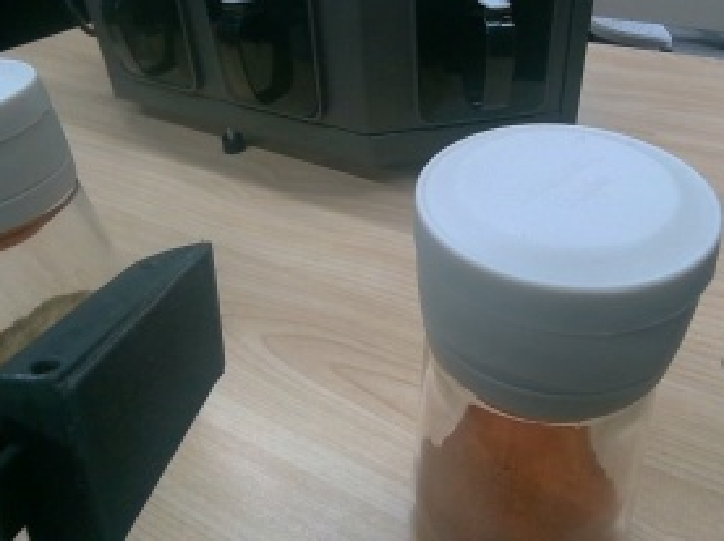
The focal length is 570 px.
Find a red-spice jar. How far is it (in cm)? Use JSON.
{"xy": [568, 218], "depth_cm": 10.8}
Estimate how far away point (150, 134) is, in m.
0.470
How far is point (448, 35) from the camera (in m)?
0.345
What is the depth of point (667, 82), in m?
0.528
